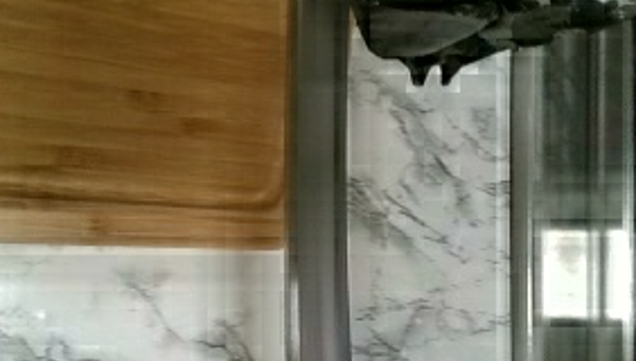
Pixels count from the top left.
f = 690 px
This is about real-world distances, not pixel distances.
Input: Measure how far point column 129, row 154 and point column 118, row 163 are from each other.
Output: 0.005 meters
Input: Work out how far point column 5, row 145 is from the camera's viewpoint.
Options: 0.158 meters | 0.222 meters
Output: 0.222 meters
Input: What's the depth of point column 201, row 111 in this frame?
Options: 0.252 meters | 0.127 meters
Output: 0.252 meters
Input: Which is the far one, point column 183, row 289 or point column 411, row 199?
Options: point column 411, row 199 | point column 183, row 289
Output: point column 411, row 199
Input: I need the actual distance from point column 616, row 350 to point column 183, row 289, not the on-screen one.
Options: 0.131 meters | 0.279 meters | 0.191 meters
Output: 0.191 meters
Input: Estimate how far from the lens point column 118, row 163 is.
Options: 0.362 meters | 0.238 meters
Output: 0.238 meters
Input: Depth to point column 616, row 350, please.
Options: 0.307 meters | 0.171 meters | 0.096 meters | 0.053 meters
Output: 0.307 meters
